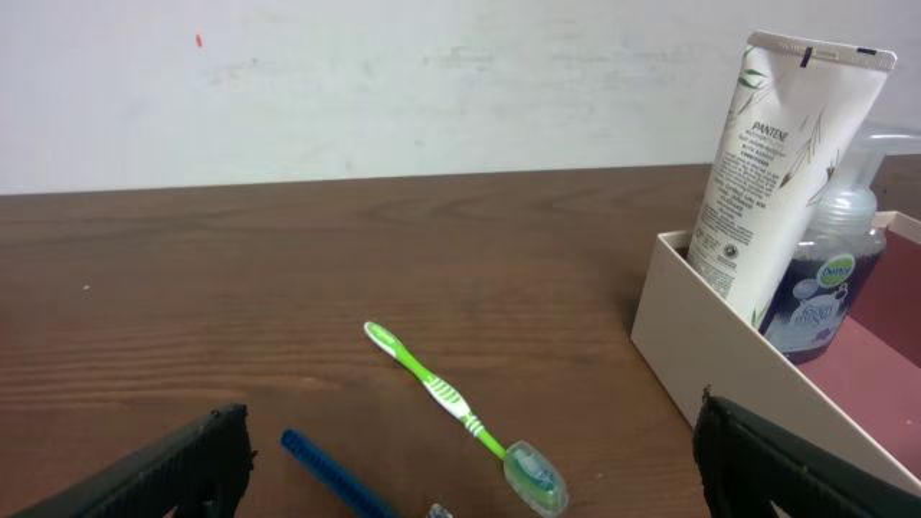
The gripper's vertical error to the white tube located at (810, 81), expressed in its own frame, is 5.3 cm up.
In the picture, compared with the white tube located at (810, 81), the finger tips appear lower.
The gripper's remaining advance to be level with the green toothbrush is 9.4 cm.
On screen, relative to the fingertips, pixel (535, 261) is higher.
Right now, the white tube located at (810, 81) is 22.3 cm from the gripper tips.
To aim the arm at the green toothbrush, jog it 3.6 cm right and 13.0 cm down.
